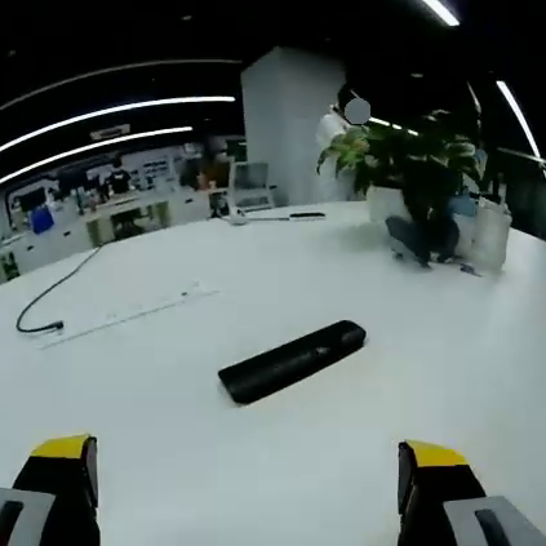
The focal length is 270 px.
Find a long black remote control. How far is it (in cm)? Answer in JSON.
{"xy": [291, 359], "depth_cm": 24.5}
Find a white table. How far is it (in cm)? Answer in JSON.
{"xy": [212, 491], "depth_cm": 15.0}
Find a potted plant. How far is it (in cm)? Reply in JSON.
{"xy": [412, 168], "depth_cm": 44.3}
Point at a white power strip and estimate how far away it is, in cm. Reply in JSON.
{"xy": [128, 314], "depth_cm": 37.3}
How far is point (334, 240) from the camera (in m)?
0.599
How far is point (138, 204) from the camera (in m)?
2.222
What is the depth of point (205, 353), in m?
0.285
